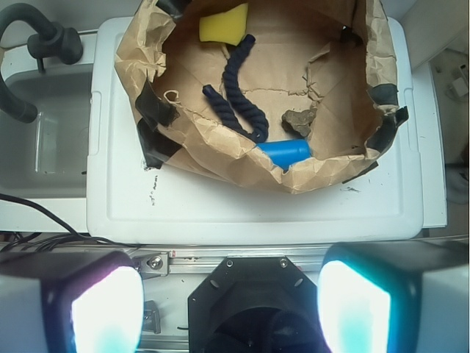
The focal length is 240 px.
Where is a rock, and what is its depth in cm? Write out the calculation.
Pixel: (297, 121)
Edges: (282, 123), (311, 123)
Apparent size = 311 − 282 = 29 px
Actual size ≈ 3.5 cm
Distance = focal length × actual size / apparent size = 240 × 3.5 / 29 = 29.0 cm
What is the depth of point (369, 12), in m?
0.194
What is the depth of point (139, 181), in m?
0.286
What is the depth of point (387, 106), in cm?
18.4
